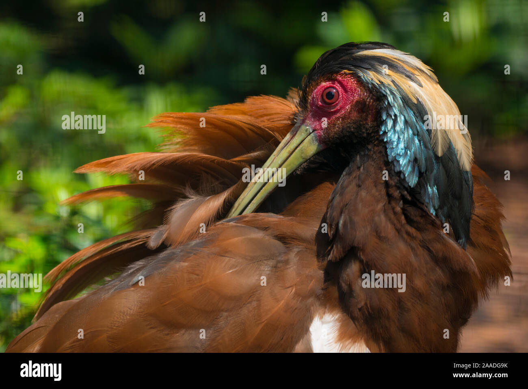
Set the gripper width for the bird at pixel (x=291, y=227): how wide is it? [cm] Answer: 15.1 centimeters.
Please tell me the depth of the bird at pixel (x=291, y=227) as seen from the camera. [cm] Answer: 45.4 centimeters.
